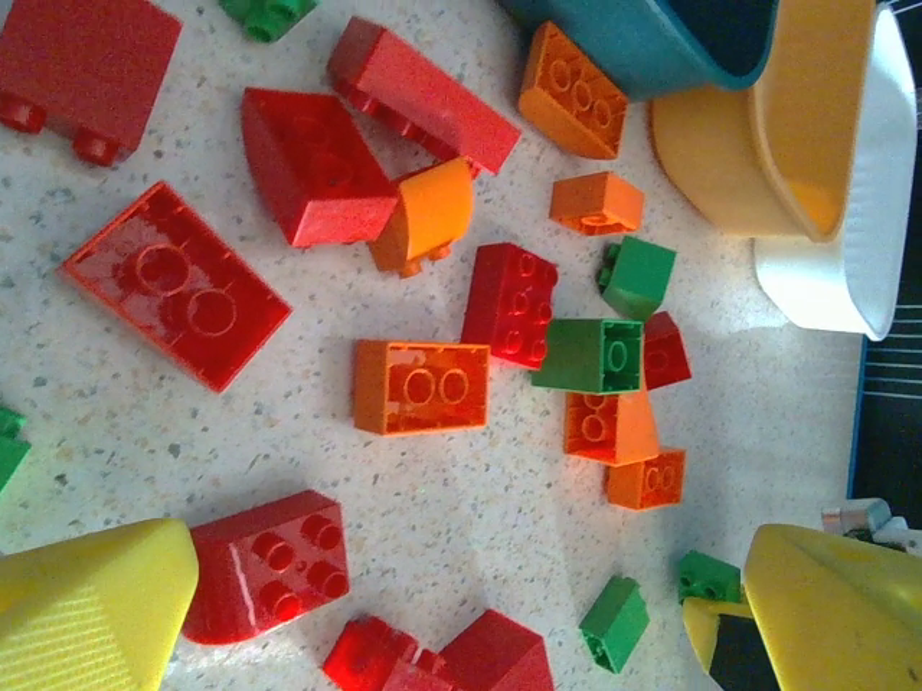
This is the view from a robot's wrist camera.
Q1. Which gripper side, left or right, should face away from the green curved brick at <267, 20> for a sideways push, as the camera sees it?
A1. right

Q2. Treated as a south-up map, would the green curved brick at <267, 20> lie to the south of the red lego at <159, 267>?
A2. yes

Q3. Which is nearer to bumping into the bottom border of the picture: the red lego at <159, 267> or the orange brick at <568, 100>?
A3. the red lego

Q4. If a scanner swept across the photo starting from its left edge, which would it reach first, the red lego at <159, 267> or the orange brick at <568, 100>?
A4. the red lego

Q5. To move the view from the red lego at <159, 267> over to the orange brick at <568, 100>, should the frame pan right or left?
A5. right

